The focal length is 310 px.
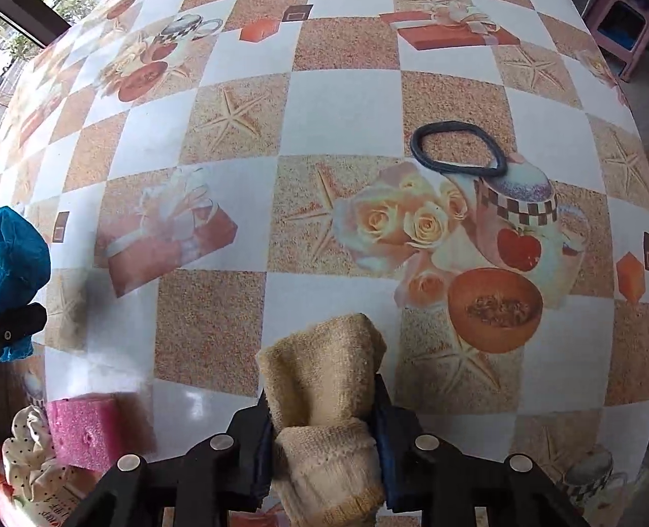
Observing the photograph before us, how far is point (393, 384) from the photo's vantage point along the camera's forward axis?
0.134m

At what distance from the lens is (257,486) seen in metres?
0.058

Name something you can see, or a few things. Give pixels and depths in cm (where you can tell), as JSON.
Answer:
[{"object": "pink sponge", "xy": [88, 433], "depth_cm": 13.0}, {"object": "black hair band", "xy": [459, 151]}, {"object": "folded cream knitted sock", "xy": [327, 402], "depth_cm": 8.5}]

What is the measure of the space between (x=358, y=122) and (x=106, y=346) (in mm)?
202

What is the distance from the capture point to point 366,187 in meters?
0.151

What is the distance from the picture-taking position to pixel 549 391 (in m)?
0.121

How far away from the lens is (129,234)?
0.552 feet

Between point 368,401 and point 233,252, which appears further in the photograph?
point 233,252

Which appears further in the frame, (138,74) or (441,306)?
(138,74)

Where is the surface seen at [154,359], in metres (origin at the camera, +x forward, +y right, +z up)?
(0.153, -0.097, -0.052)

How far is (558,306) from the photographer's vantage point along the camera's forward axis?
128mm

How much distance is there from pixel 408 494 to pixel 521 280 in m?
0.120

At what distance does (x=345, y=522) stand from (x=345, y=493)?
10 millimetres

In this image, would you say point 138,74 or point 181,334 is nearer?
point 181,334

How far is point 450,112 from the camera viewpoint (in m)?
0.152

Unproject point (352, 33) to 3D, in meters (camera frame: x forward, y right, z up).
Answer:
(0.171, 0.018, 0.158)

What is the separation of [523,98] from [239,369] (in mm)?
230

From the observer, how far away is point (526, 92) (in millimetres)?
148
